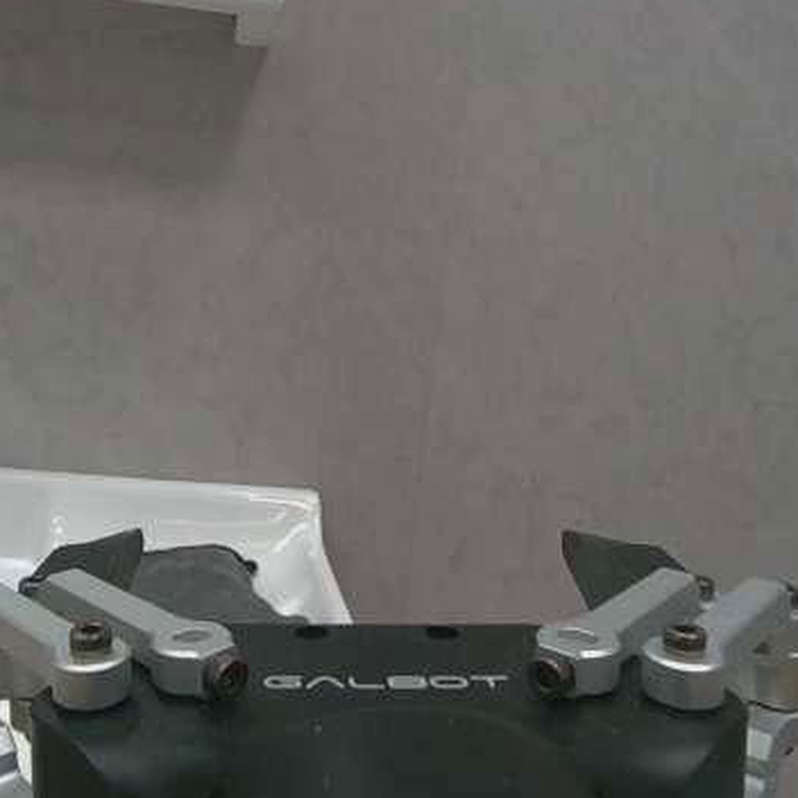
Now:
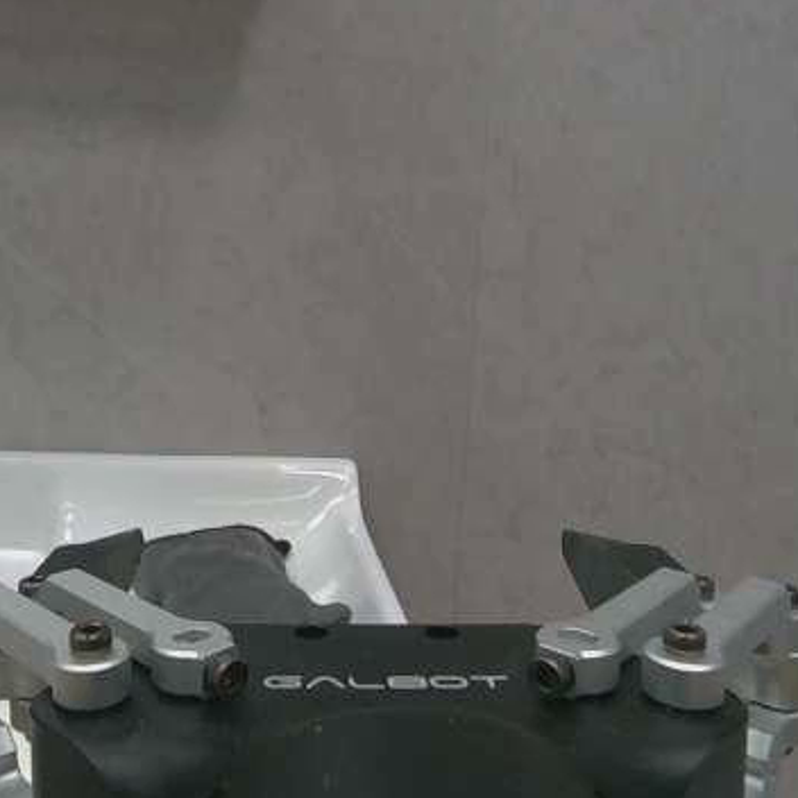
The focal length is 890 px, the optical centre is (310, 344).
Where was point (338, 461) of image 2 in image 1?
[303, 491]
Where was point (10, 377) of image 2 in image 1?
[11, 401]
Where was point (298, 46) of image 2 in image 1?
[287, 122]
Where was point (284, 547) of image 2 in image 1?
[252, 566]
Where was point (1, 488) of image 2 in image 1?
out of view
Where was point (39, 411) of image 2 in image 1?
[36, 433]
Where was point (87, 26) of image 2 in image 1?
[101, 94]
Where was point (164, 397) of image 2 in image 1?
[150, 427]
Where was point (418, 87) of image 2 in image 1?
[391, 164]
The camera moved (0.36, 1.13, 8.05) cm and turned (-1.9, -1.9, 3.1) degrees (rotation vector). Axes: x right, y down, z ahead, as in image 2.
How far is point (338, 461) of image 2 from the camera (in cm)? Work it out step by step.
Same point in image 1: (303, 491)
Lens distortion: small
Corrected for the turn = (303, 491) rotated by (1.9, 1.9, -3.1) degrees = (340, 460)
Parallax in x = 340 - 338 = 2 px, too small to triangulate
Estimated depth ≈ 68.3 cm
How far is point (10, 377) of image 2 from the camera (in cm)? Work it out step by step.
Same point in image 1: (11, 401)
Lens distortion: small
Corrected for the turn = (11, 401) rotated by (1.9, 1.9, -3.1) degrees = (47, 386)
Parallax in x = 47 - 10 = 37 px
Pixels from centre = 47 - 310 = -263 px
Depth = (focal length × move right - pixels from centre × move ahead) / parallax = (890 × 0.36 - (-263) × 8.05) / 37 = (320.4 - (-2117.15)) / 37 = 2437.55 / 37 = 65.9 cm
